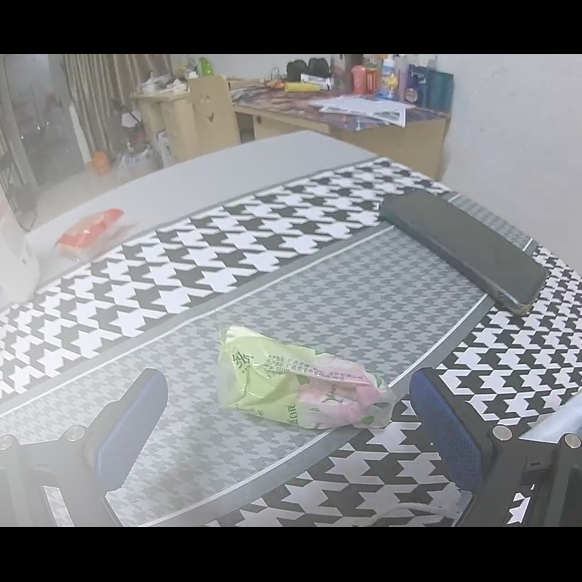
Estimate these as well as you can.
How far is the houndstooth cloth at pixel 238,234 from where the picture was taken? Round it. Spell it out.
twenty-five centimetres

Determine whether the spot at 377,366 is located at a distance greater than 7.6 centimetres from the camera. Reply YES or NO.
YES

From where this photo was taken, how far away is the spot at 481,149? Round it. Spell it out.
seventy-four centimetres

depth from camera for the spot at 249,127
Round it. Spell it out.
eighty-six centimetres

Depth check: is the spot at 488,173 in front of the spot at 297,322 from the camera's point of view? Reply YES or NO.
NO

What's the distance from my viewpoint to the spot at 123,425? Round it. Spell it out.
seven centimetres

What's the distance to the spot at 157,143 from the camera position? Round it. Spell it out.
two hundred centimetres

